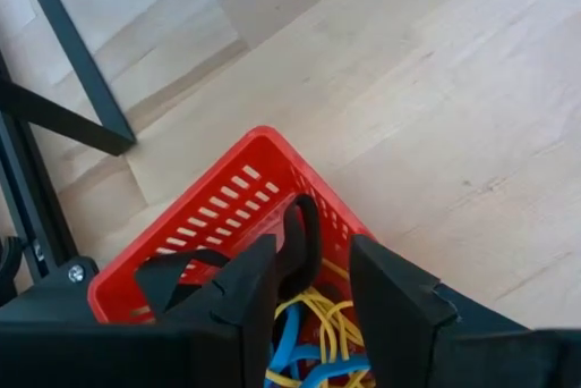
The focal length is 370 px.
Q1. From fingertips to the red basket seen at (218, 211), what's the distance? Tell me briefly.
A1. The red basket seen at (218, 211) is located 79mm from the end effector's fingertips.

